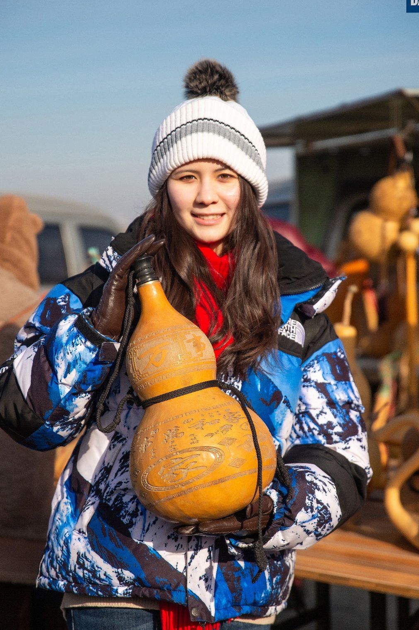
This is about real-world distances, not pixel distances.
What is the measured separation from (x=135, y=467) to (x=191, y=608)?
12.0 inches

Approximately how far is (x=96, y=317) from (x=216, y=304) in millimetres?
288

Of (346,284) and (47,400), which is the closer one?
(47,400)

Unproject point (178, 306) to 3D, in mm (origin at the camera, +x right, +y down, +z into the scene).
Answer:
(-61, -16, 1344)

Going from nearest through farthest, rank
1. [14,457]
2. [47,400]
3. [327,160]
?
[47,400]
[14,457]
[327,160]

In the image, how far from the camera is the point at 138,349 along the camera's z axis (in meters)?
1.15

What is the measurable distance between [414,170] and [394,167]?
79.7 inches

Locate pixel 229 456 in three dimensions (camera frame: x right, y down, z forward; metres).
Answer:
(0.03, 0.23, 1.10)

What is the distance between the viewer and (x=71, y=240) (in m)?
6.58

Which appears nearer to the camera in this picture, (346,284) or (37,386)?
(37,386)

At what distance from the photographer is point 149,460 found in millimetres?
1111

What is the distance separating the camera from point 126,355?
1.18 m

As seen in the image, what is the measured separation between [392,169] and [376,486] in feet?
8.19

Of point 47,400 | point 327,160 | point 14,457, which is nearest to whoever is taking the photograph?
point 47,400

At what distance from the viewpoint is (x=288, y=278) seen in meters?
1.44

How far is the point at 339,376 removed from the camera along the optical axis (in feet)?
4.57

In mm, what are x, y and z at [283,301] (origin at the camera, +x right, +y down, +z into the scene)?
(153, -27, 1409)

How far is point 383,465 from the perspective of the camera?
2.50m

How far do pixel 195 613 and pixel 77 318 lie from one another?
57 cm

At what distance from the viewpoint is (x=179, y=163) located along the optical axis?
1.39 meters

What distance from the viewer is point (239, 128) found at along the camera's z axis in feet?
4.69

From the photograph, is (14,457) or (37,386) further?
(14,457)

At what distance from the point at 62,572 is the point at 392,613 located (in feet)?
9.79
